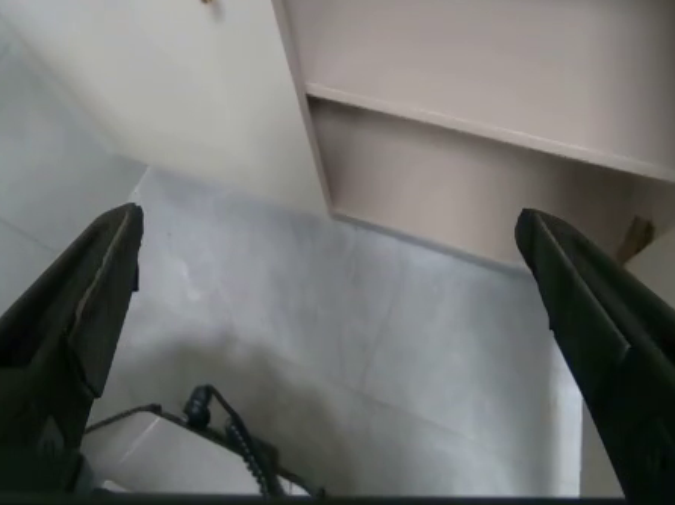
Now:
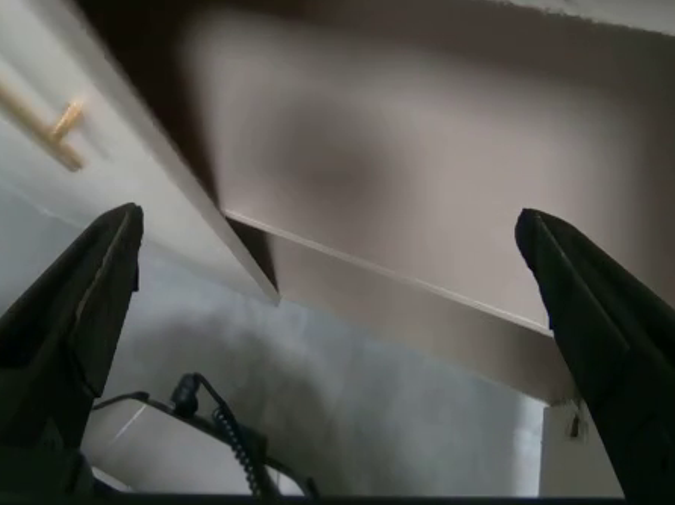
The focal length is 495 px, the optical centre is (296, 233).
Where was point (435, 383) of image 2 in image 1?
[476, 301]
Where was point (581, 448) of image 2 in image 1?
hidden
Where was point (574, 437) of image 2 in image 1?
hidden
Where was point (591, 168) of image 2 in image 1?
[623, 49]
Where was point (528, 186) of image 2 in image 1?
[570, 66]
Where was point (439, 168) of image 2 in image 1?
[492, 57]
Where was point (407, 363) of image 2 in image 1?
[449, 285]
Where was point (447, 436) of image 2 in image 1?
[490, 347]
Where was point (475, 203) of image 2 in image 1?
[526, 82]
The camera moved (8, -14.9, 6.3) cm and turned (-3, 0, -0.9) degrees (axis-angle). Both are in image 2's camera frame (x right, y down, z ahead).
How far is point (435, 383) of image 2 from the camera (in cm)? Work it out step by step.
Same point in image 1: (476, 301)
Lens distortion: small
Corrected for the turn = (476, 301) rotated by (3, 0, 0.9) degrees = (474, 278)
Shift in y = 278 - 383 = -105 px
Pixels from centre = 278 - 233 = 45 px
Depth = (focal length * move down - pixels from centre * move ahead) / shift = (495 * (-14.9) - 45 * 6.3) / (-105) = (-7375.5 - 283.5) / (-105) = -7659 / (-105) = 72.9 cm
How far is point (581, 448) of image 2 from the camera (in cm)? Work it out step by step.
Same point in image 1: hidden, so can't triangulate
Estimated depth ≈ 50.2 cm
